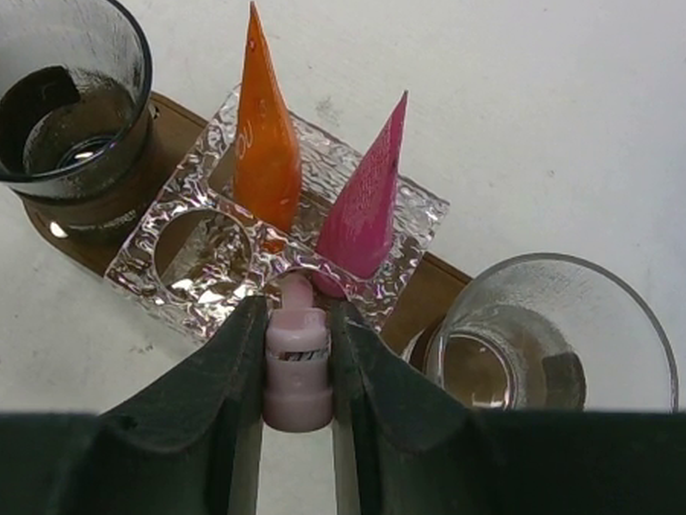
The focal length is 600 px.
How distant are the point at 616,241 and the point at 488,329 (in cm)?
13.3

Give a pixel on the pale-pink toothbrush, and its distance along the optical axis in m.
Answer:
(299, 367), 0.122 m

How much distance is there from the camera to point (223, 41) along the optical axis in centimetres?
36.5

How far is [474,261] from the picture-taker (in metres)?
0.352

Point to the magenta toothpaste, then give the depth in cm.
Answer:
[366,197], 18.5 cm

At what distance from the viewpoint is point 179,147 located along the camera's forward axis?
317 mm

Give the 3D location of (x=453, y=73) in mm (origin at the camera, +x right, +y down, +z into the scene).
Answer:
(69, -116, 380)

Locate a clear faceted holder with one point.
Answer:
(198,258)

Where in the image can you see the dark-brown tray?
[435, 285]

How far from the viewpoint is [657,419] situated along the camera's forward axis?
0.115 feet

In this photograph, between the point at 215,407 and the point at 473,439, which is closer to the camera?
the point at 473,439

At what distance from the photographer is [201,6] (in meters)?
0.369

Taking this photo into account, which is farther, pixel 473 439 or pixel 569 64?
pixel 569 64

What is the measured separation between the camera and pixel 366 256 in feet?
0.687

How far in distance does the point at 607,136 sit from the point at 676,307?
4.38 inches

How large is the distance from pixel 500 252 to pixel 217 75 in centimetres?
20.0

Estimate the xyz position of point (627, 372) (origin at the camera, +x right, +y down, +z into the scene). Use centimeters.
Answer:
(10.2, 4.1, 22.1)

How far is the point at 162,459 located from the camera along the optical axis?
1.63 inches

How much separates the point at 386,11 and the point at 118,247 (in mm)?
227

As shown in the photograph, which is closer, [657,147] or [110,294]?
[110,294]

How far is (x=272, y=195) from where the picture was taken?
0.224m

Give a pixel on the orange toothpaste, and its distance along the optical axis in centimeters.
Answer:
(266,143), 20.0 centimeters
